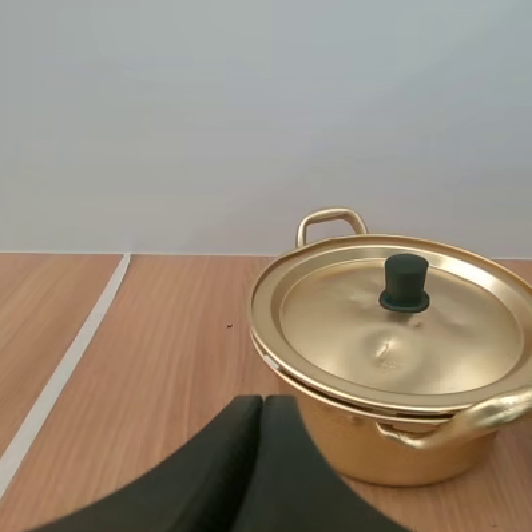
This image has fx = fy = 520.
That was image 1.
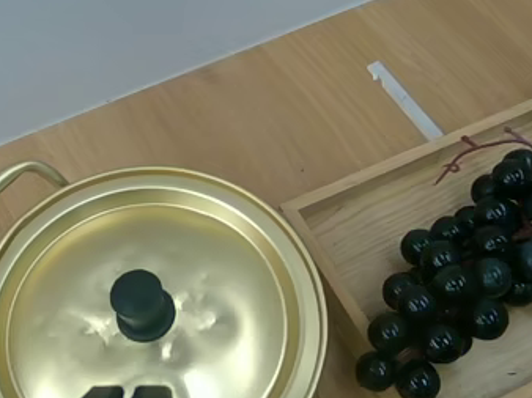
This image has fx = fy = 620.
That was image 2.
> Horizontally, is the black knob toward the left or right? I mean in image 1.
right
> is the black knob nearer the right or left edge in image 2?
left
